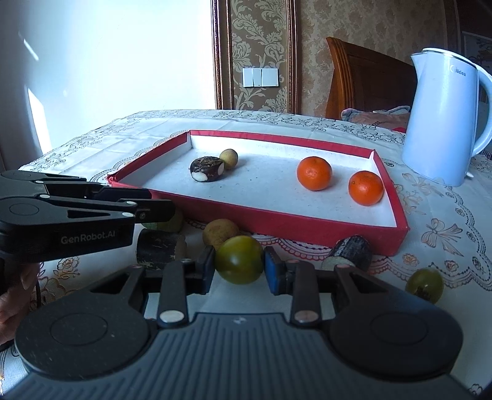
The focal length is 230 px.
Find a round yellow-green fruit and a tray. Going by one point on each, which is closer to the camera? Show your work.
Round yellow-green fruit: at (240, 257), depth ≈ 12.3 cm
Tray: at (260, 195), depth ≈ 26.4 cm
Comparison: 12.3 < 26.4
Answer: round yellow-green fruit
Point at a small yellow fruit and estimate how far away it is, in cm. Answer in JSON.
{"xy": [228, 156], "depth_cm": 31.5}
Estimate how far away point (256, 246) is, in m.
0.130
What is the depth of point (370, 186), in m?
0.223
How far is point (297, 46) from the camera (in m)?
0.925
